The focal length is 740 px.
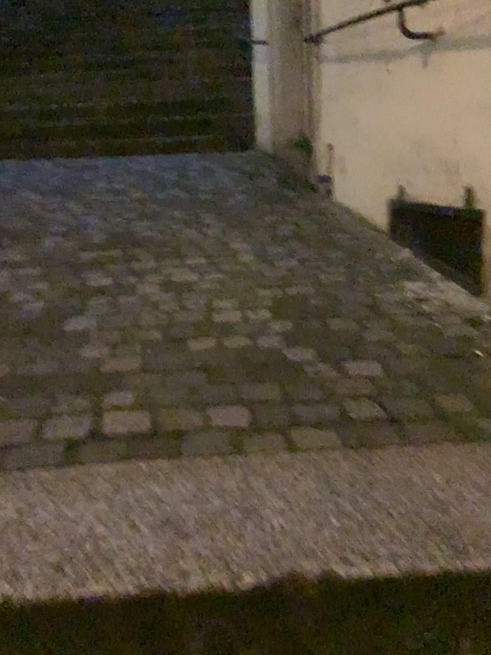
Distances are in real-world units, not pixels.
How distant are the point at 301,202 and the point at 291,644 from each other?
2.99 meters

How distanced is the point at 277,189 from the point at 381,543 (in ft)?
11.0

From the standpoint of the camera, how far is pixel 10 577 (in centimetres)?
100

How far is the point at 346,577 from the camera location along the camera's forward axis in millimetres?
994

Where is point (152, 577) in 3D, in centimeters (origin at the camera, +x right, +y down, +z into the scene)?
(-13, 34, 100)

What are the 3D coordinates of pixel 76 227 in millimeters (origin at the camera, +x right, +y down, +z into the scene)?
(-770, -455, 3310)

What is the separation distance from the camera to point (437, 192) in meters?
2.34

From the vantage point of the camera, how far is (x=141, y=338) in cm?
190

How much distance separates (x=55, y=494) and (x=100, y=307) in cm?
102

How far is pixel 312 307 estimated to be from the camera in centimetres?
213

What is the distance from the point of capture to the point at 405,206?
8.64ft

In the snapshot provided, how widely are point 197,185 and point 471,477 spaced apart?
3.34 m

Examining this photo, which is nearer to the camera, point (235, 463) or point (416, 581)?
point (416, 581)

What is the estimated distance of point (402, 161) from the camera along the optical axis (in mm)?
2645

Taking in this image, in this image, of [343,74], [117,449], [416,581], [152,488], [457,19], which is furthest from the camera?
[343,74]

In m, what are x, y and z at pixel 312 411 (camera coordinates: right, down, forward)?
(0.13, 0.17, 1.48)

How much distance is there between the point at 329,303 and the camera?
2.16m

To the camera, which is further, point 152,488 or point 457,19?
point 457,19

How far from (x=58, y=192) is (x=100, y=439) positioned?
10.3ft

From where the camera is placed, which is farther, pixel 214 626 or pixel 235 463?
pixel 235 463

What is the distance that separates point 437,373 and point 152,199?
2551mm

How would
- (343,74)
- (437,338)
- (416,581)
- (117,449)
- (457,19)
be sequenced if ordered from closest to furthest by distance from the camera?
(416,581)
(117,449)
(437,338)
(457,19)
(343,74)

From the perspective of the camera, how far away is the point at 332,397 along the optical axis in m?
1.55
